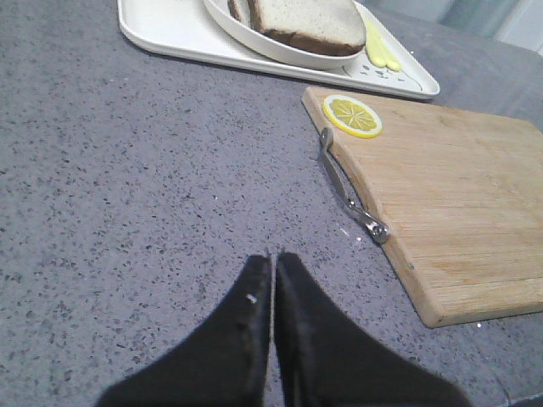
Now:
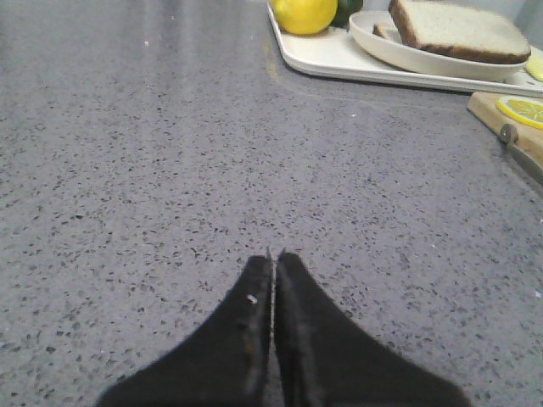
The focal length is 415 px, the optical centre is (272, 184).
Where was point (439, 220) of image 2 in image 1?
[245, 240]
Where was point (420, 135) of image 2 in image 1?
[250, 135]
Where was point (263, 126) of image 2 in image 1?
[83, 128]
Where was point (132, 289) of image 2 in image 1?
out of view
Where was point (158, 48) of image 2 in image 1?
out of view
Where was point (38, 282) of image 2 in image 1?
out of view
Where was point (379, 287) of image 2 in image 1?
[172, 324]
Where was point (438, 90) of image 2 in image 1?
[280, 75]
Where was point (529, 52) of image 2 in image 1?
[364, 42]
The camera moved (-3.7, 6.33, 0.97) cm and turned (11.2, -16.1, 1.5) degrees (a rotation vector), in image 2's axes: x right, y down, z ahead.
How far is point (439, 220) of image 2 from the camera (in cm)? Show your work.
Match in image 1: (245, 240)
Lens distortion: small
Corrected for the turn = (245, 240) rotated by (-11.2, 16.1, -1.5) degrees = (368, 328)
Shift in y = 328 - 220 = 108 px
Pixels from centre = 328 - 184 = 144 px
Depth = (focal length · move down - pixels from centre · move ahead) / shift = (415 · 6.33 - 144 · 0.97) / 108 = (2626.95 - 139.68) / 108 = 2487.27 / 108 = 23.0 cm
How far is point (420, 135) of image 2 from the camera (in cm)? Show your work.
Match in image 1: (250, 135)
Lens distortion: small
Corrected for the turn = (250, 135) rotated by (-11.2, 16.1, -1.5) degrees = (368, 216)
Shift in y = 216 - 135 = 81 px
Pixels from centre = 216 - 184 = 32 px
Depth = (focal length · move down - pixels from centre · move ahead) / shift = (415 · 6.33 - 32 · 0.97) / 81 = (2626.95 - 31.04) / 81 = 2595.91 / 81 = 32.0 cm
